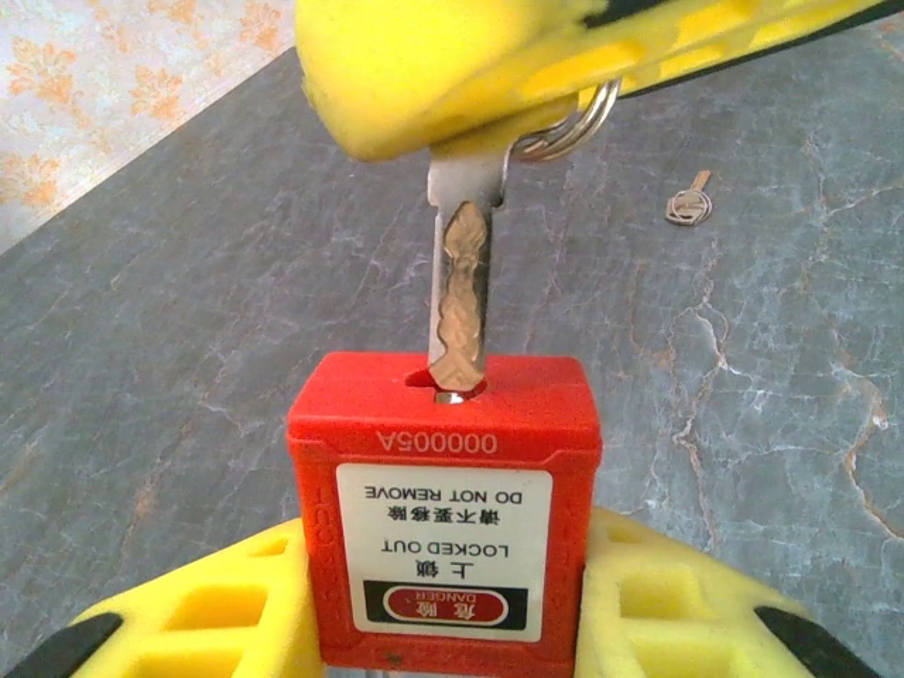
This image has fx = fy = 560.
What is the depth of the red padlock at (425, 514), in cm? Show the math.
Actual size ≈ 3.7 cm
Endpoints: (302, 512), (587, 518)
Size in the image = sqrt((587 - 302)^2 + (518 - 512)^2) = 285 px
Depth = focal length * actual size / size in the image = 560 * 3.7 / 285 = 7.3 cm
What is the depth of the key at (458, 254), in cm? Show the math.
Actual size ≈ 3.2 cm
Endpoints: (441, 400), (471, 147)
Size in the image = sqrt((471 - 441)^2 + (400 - 147)^2) = 255 px
Depth = focal length * actual size / size in the image = 560 * 3.2 / 255 = 7.0 cm
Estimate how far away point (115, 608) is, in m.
0.064
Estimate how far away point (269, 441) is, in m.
0.303
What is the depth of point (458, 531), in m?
0.072
